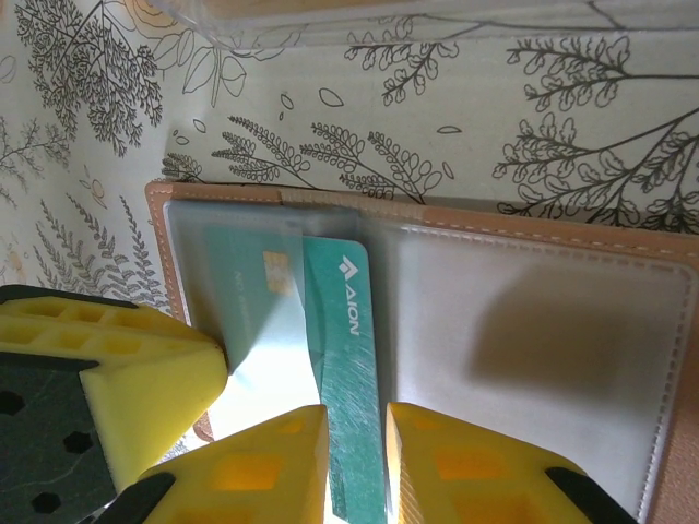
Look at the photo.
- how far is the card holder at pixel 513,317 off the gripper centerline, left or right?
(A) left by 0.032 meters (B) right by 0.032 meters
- B
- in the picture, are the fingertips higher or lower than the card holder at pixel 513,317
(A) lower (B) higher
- A
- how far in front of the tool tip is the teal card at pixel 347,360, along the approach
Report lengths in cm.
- 1.5 centimeters
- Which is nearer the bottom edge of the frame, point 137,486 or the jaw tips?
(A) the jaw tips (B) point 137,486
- B
